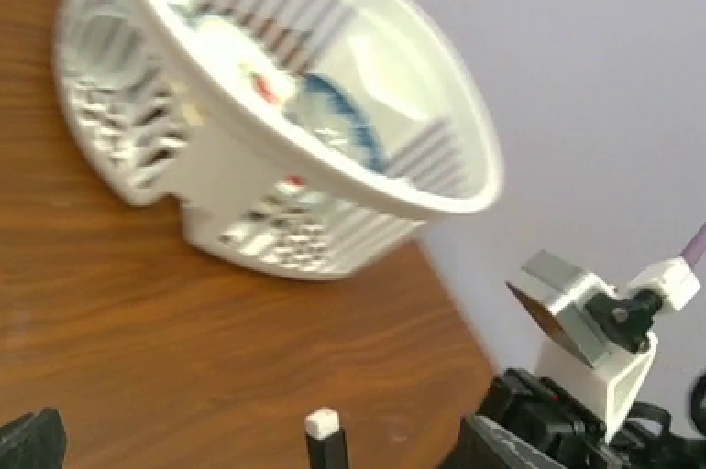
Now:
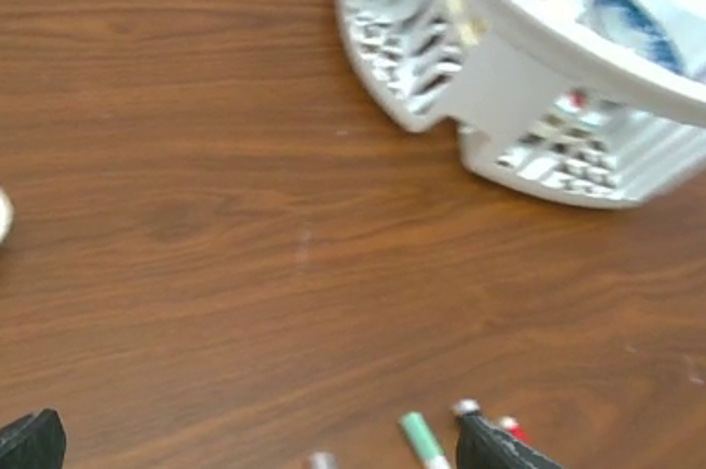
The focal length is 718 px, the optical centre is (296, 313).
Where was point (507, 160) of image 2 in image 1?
[229, 234]
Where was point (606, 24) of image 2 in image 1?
[316, 109]
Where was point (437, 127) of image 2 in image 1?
[159, 202]
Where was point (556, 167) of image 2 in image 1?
[275, 243]
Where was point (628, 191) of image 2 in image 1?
[338, 265]
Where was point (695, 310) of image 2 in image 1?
[396, 372]
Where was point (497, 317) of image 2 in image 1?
[221, 394]
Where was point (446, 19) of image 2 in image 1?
[170, 93]
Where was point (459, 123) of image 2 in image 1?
[181, 200]
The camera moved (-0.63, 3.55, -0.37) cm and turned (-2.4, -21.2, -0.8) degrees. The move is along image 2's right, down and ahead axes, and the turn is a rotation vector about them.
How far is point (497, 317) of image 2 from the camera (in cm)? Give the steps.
Match in image 1: (221, 394)
Lens distortion: small
Corrected for the turn = (221, 394) rotated by (2.4, 21.2, 0.8) degrees = (490, 366)
Shift in y = 366 - 317 = 49 px
Pixels from centre = 366 - 313 = 53 px
Depth = (focal length * move down - pixels from centre * move ahead) / shift = (718 * 3.55 - 53 * (-0.37)) / 49 = (2548.9 - (-19.61)) / 49 = 2568.51 / 49 = 52.4 cm
